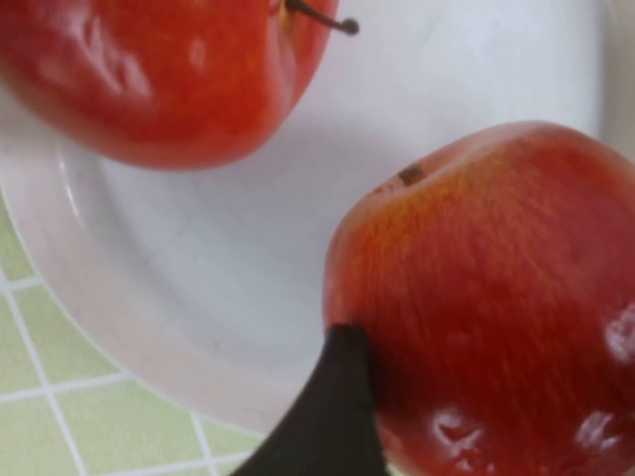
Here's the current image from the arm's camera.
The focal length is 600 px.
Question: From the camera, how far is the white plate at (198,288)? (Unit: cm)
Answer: Maybe 19.5 centimetres.

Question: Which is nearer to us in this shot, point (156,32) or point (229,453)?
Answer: The closer one is point (156,32).

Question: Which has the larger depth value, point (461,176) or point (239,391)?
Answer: Point (239,391), I'd say.

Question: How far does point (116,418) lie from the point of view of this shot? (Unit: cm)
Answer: It's 21.1 centimetres away.

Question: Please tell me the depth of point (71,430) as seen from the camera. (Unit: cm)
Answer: I'd say 21.4 centimetres.

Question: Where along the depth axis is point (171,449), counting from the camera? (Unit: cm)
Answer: 21.3 centimetres from the camera.

